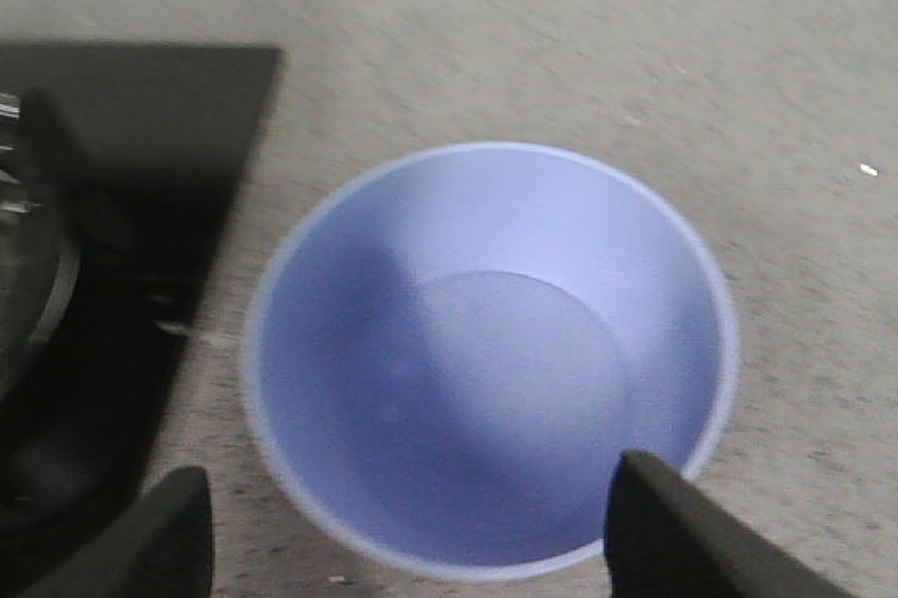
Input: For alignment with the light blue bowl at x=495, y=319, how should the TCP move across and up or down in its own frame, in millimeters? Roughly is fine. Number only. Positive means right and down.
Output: (35, 45)
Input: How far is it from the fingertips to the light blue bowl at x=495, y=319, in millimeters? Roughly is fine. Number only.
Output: 201
